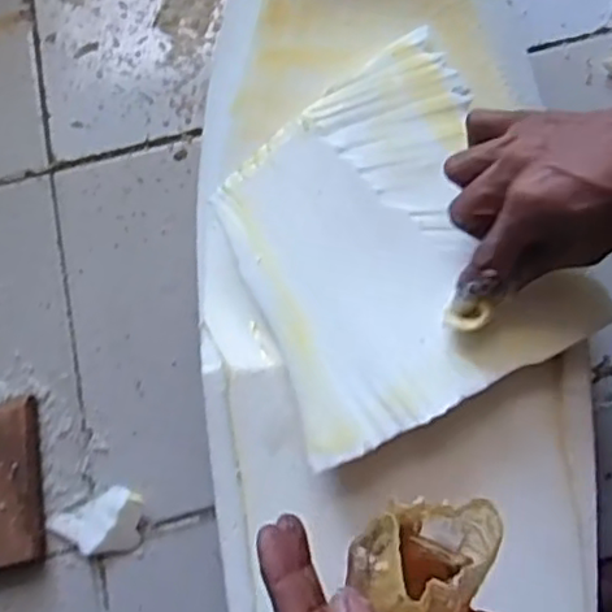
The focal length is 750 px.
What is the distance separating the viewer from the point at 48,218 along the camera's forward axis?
0.655m

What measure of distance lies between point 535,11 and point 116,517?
53.8cm

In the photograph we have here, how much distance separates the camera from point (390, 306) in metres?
0.473

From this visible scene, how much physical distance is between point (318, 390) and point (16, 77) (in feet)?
1.391

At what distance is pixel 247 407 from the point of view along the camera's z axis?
492mm

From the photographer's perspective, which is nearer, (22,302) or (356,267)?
(356,267)

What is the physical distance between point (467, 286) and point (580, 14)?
0.342 metres

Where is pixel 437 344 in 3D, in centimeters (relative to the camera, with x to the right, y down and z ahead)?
(8.0, 2.1, 46.2)

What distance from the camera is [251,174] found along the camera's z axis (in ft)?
1.646

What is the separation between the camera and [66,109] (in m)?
0.662

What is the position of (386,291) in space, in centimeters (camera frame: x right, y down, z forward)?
(5.1, -1.2, 47.5)

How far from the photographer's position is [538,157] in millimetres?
401

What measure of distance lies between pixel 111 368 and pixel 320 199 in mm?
249

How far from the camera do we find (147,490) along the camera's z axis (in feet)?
2.038

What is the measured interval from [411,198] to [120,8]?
36.4 cm

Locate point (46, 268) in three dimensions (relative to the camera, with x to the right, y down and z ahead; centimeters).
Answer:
(-21.4, -3.7, 65.0)

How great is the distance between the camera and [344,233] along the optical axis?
19.09 inches

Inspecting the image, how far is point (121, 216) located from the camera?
65.1 centimetres

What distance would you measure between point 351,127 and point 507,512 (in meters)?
0.261
